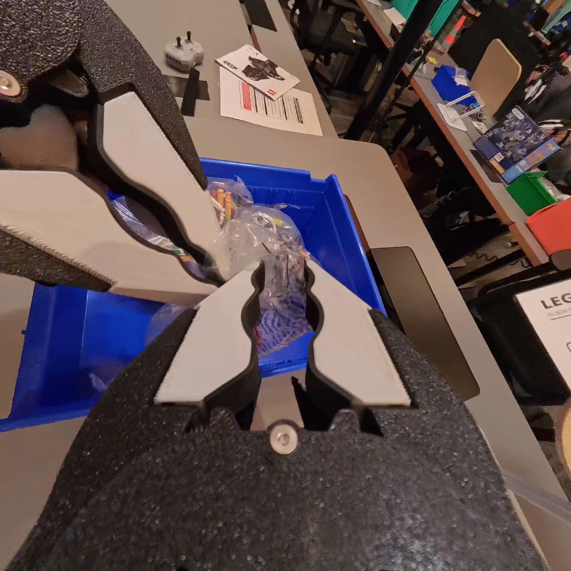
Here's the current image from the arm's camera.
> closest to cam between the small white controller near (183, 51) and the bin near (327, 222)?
The bin
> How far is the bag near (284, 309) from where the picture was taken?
About 132 millimetres
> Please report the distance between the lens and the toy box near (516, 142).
About 1291 millimetres
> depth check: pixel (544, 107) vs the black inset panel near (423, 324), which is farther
Pixel (544, 107)
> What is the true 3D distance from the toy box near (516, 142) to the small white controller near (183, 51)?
About 1662 millimetres
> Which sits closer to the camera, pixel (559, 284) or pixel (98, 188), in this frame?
Pixel (98, 188)
